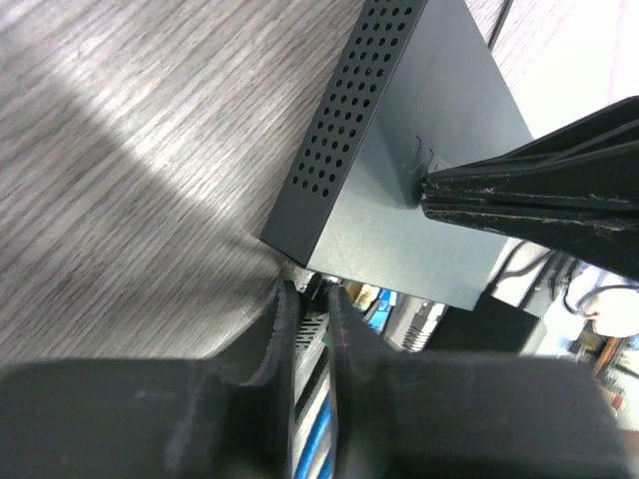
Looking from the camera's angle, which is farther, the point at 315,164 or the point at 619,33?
the point at 619,33

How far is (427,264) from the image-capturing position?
0.175 metres

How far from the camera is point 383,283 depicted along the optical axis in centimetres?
15.4

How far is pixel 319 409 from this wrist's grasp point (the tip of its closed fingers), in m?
0.094

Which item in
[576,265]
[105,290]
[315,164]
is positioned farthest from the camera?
[576,265]

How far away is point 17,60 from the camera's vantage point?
0.076m

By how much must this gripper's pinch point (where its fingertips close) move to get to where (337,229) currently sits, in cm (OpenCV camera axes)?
(0.9, -2.2, -2.6)

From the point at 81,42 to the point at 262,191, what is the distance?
62 millimetres

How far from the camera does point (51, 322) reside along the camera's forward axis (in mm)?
98

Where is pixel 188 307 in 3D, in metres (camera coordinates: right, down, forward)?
(-0.043, 0.021, 0.126)

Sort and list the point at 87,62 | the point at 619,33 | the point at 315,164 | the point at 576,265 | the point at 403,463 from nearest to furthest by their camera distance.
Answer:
the point at 403,463 → the point at 87,62 → the point at 315,164 → the point at 619,33 → the point at 576,265

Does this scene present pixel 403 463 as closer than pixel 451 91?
Yes

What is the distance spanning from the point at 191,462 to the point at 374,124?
106 millimetres

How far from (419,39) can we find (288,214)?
0.221ft

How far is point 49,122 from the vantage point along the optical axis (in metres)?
0.082

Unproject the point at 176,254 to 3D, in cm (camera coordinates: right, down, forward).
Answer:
(-4.3, 0.4, 11.6)

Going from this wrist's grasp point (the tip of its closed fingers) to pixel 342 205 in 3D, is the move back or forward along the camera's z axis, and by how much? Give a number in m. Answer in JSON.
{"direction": "back", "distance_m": 0.029}

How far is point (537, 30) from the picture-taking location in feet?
0.733

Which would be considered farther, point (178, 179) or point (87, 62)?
point (178, 179)

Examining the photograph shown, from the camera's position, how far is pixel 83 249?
0.097m

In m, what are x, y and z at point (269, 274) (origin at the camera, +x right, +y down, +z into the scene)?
(-0.019, 0.012, 0.145)

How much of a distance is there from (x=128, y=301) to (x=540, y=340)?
257mm

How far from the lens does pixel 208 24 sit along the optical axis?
0.319 ft

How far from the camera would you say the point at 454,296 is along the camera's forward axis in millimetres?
210

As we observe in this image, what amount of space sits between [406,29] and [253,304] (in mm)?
105

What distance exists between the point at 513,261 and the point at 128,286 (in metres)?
0.340

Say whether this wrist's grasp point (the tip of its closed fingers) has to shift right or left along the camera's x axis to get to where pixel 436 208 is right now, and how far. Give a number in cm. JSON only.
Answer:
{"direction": "right", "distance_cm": 4.5}
